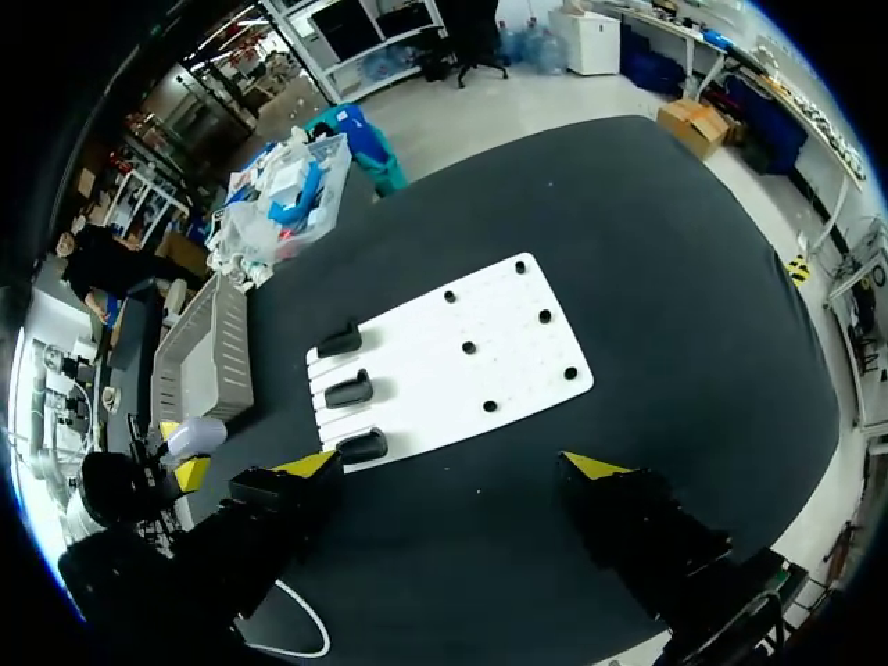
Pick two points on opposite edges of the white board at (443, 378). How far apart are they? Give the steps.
Actual size: about 15.9 cm
Opposite edges: (410, 301), (469, 438)
Apparent size = sqrt((469 - 410)^2 + (438 - 301)^2) = 149 px
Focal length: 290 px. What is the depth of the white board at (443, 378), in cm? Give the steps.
Distance = focal length * actual size / apparent size = 290 * 15.9 / 149 = 30.9 cm
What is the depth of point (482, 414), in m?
0.272
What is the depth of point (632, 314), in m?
0.260
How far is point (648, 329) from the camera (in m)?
0.251
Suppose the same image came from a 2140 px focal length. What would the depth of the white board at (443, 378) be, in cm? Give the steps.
Distance = focal length * actual size / apparent size = 2140 * 15.9 / 149 = 228.4 cm
